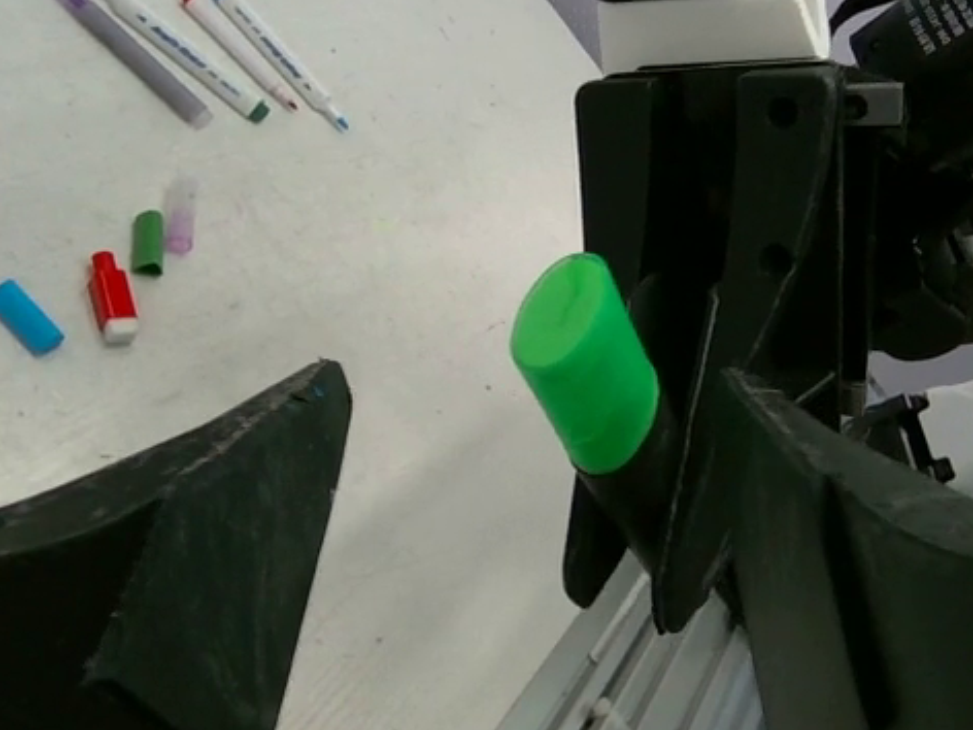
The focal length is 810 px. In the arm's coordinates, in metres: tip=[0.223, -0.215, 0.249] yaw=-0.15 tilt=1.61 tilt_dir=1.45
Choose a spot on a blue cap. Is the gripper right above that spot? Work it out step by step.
Blue cap: pixel (9, 304)
Spot straight below the gripper: (526, 383)
Error right in the picture ~ -0.085 m
Error up in the picture ~ 0.121 m
Picture right, in the arm's axes = (cos(yaw), sin(yaw)) = (cos(-0.15), sin(-0.15)) = (0.989, -0.149)
Picture up, in the arm's axes = (-sin(yaw), cos(yaw)) = (0.149, 0.989)
Move = error right * picture right + error up * picture up = -0.085 * (0.989, -0.149) + 0.121 * (0.149, 0.989) = (-0.066, 0.132) m
Goal = tip + move = (0.223, -0.215) + (-0.066, 0.132) = (0.157, -0.083) m
Length of the move = sqrt((-0.066)**2 + 0.132**2) = 0.148 m
Lined up (within 0.02 m)? 0.148 >= 0.02, so no
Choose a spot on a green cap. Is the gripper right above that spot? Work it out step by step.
Green cap: pixel (582, 361)
Spot straight below the gripper: (526, 383)
Error right in the picture ~ -0.003 m
Error up in the picture ~ -0.008 m (measured in the arm's xy plane; from this camera angle, the point appears above the landing spot)
Picture right, in the arm's axes = (cos(yaw), sin(yaw)) = (cos(-0.15), sin(-0.15)) = (0.989, -0.149)
Picture up, in the arm's axes = (-sin(yaw), cos(yaw)) = (0.149, 0.989)
Move = error right * picture right + error up * picture up = -0.003 * (0.989, -0.149) + (-0.008) * (0.149, 0.989) = (-0.004, -0.007) m
Goal = tip + move = (0.223, -0.215) + (-0.004, -0.007) = (0.219, -0.222) m
Length of the move = sqrt((-0.004)**2 + (-0.007)**2) = 0.008 m
Lined up (within 0.02 m)? 0.008 < 0.02, so yes
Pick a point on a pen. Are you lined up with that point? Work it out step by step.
Pen: pixel (91, 17)
Spot straight below the gripper: (526, 383)
Error right in the picture ~ -0.120 m
Error up in the picture ~ 0.292 m
Picture right, in the arm's axes = (cos(yaw), sin(yaw)) = (cos(-0.15), sin(-0.15)) = (0.989, -0.149)
Picture up, in the arm's axes = (-sin(yaw), cos(yaw)) = (0.149, 0.989)
Move = error right * picture right + error up * picture up = -0.120 * (0.989, -0.149) + 0.292 * (0.149, 0.989) = (-0.075, 0.307) m
Goal = tip + move = (0.223, -0.215) + (-0.075, 0.307) = (0.148, 0.092) m
Length of the move = sqrt((-0.075)**2 + 0.307**2) = 0.316 m
Lined up (within 0.02 m)? 0.316 >= 0.02, so no
